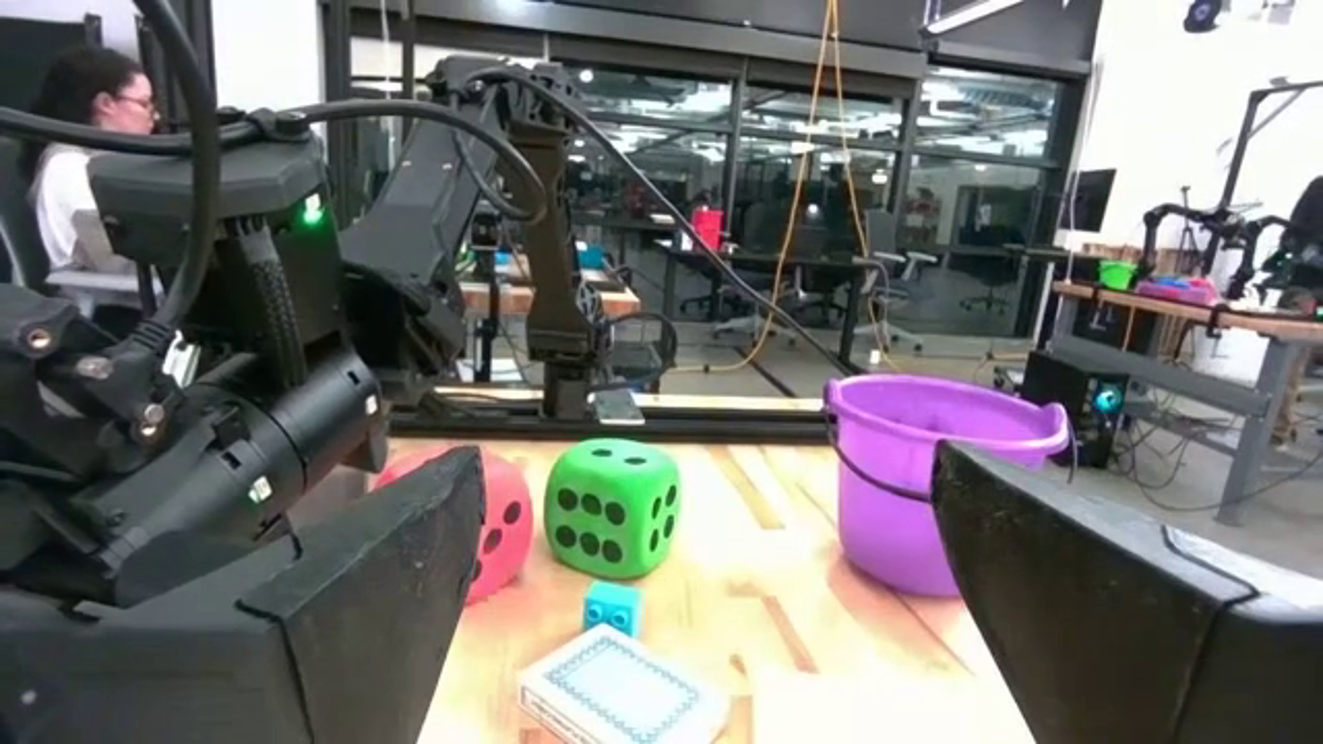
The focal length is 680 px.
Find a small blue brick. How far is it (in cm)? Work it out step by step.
Location: (610, 606)
Opposite edges: (584, 603), (639, 613)
Apparent size = sqrt((639 - 584)^2 + (613 - 603)^2) = 56 px
Real size: about 3.3 cm
Distance = focal length * real size / apparent size = 680 * 3.3 / 56 = 40.1 cm
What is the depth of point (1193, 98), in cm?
369.8
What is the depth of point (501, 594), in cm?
45.0
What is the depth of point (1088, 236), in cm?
352.6
